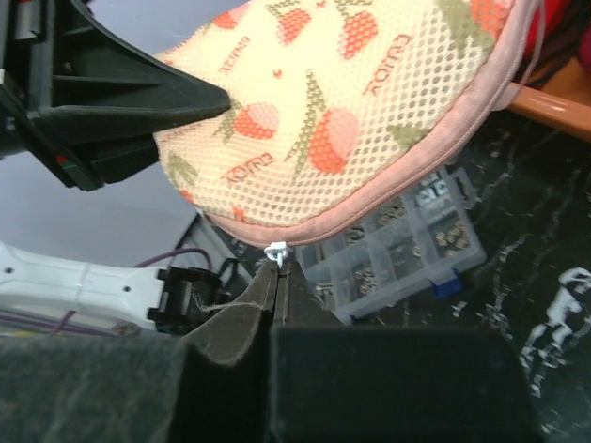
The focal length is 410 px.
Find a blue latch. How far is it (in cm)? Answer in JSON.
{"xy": [451, 287], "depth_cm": 36.2}
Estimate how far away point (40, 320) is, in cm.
60.3
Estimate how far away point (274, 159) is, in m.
0.149
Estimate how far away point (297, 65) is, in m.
0.169
